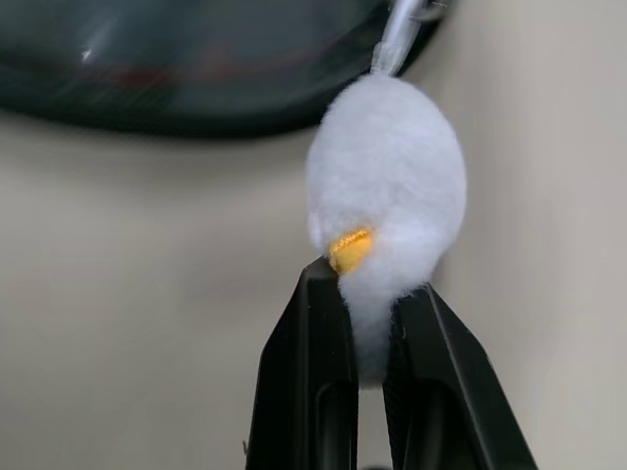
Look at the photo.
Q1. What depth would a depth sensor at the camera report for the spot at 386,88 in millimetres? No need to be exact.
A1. 85 mm

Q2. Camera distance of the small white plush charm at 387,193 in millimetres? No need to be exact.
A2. 75 mm

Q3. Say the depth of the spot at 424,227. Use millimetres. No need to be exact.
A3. 76 mm

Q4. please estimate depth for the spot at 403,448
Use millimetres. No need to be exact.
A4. 69 mm

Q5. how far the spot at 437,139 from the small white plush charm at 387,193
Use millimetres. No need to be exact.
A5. 16 mm

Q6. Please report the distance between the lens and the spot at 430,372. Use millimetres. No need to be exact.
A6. 61 mm

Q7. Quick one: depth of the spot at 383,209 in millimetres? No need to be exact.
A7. 75 mm

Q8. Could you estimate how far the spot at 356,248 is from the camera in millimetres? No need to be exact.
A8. 74 mm

